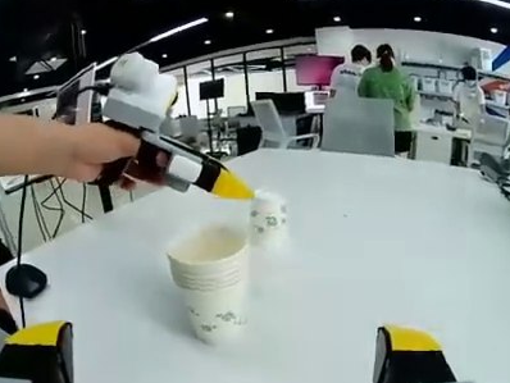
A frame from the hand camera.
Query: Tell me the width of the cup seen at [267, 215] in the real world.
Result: ~0.057 meters.
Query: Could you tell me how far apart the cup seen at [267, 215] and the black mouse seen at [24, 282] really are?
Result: ~0.411 meters.
